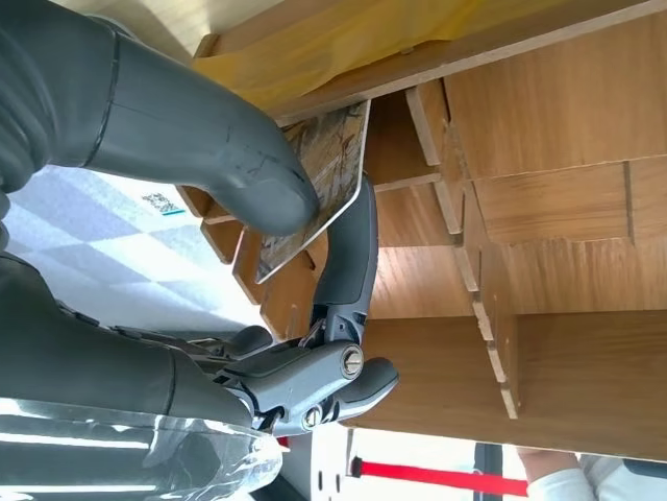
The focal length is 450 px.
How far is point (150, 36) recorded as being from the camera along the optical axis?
0.642ft

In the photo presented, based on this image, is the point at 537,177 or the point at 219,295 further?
the point at 219,295

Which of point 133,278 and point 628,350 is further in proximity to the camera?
point 133,278

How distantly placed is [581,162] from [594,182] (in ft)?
0.07

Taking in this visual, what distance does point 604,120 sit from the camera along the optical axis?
130 mm

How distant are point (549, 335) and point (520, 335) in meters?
0.01

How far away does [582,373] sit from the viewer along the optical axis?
0.644 ft

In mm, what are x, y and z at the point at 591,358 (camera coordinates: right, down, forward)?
(112, 47, 197)

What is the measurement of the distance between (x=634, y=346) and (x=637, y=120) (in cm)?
10.9

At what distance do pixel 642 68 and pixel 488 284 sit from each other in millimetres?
82

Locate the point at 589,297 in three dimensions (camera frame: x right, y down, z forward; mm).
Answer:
(114, 21, 203)

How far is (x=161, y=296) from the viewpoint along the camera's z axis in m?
2.81

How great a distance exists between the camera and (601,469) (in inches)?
26.92

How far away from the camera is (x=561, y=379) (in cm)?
19.8

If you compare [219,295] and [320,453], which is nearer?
[320,453]

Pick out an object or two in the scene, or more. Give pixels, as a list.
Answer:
- card (320,182)

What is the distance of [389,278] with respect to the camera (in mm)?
233

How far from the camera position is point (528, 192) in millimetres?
165
